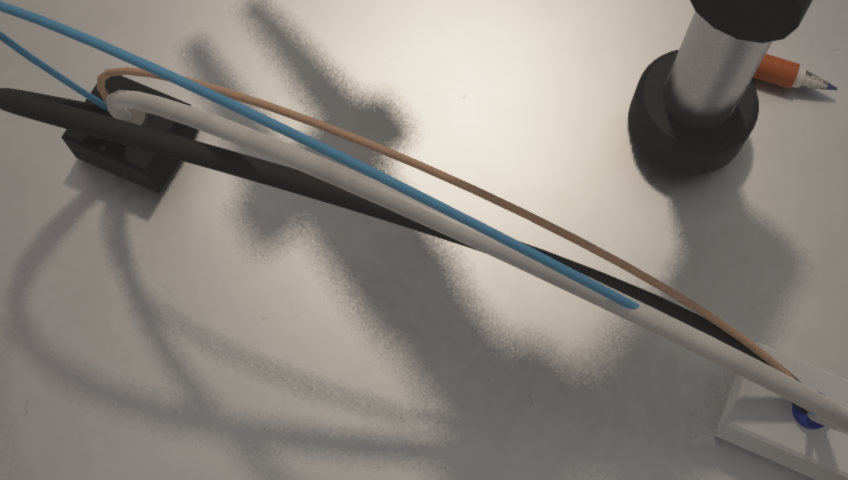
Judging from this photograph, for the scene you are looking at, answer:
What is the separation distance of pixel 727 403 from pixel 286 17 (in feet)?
1.220

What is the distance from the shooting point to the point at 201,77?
2.163 ft

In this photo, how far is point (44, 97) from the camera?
0.559 metres

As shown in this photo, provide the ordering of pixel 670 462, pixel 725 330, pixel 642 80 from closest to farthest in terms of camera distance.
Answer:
1. pixel 725 330
2. pixel 670 462
3. pixel 642 80

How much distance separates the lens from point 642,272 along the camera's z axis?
0.496 m

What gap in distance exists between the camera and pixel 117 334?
0.595 metres

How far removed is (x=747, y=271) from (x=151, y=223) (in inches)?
14.27

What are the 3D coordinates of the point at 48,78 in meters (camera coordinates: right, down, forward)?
(-0.245, -0.105, 0.660)

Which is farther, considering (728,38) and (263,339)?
(263,339)

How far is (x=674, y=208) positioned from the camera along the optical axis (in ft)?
2.040

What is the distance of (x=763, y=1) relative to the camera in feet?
1.535

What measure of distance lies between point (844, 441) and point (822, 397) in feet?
0.400

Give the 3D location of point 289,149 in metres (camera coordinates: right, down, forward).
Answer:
(-0.059, -0.040, 0.445)

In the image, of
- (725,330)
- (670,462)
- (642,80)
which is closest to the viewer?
(725,330)

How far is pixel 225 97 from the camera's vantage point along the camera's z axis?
374mm

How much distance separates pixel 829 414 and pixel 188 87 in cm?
30.1

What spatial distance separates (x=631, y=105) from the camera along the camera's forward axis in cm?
63.1

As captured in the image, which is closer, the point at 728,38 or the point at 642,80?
the point at 728,38

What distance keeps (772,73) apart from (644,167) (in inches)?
4.06

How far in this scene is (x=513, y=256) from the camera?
0.413 m

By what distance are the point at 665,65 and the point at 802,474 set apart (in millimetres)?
252

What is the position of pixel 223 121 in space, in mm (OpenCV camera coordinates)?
(-92, -54, 465)
